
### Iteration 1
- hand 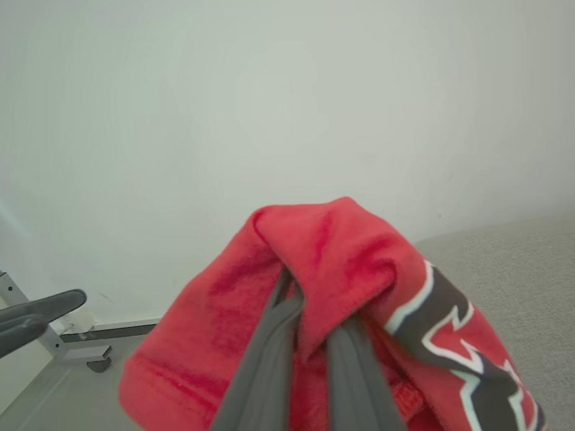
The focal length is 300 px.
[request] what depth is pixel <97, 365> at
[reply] 91.7 centimeters
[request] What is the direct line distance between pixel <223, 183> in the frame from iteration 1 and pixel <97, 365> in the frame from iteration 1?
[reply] 69.9 centimeters

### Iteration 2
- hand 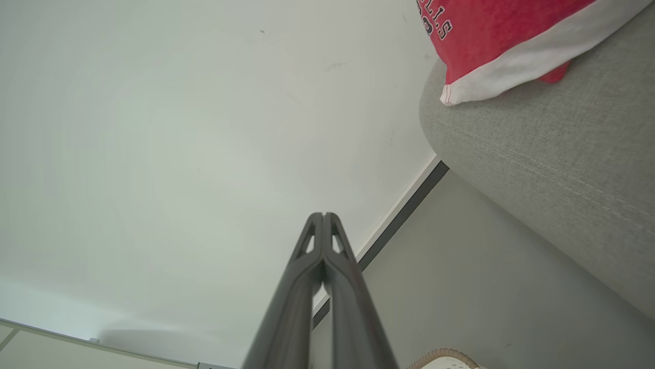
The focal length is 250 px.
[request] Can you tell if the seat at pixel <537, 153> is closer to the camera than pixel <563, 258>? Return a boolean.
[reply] True

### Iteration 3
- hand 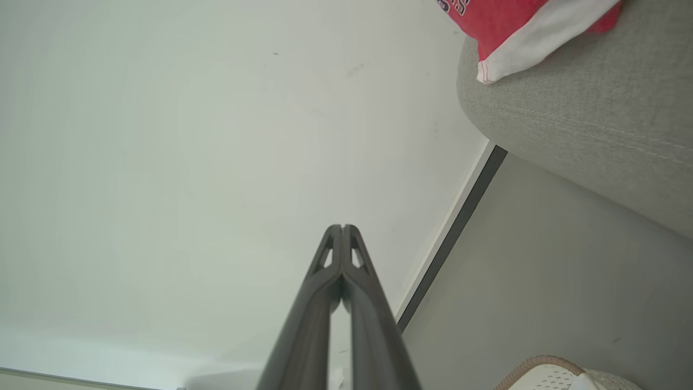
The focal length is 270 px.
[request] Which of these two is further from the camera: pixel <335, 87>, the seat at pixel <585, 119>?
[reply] Pixel <335, 87>
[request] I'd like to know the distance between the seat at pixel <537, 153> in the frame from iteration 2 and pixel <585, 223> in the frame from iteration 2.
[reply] 6.1 centimeters
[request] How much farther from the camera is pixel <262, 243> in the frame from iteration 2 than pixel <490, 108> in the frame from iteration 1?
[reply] 19.3 centimeters
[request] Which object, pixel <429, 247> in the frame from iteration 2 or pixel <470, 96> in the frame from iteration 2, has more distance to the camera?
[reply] Pixel <429, 247> in the frame from iteration 2
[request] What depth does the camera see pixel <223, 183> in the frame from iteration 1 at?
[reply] 75.7 centimeters
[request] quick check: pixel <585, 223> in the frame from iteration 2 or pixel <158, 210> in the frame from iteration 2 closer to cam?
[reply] Pixel <585, 223> in the frame from iteration 2
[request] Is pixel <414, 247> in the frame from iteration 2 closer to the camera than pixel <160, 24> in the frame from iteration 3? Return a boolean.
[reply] False
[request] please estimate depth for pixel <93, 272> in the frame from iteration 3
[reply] 70.3 centimeters
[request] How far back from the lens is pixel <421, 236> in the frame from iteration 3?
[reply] 75.6 centimeters
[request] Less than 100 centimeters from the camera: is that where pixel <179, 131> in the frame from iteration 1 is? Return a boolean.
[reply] True
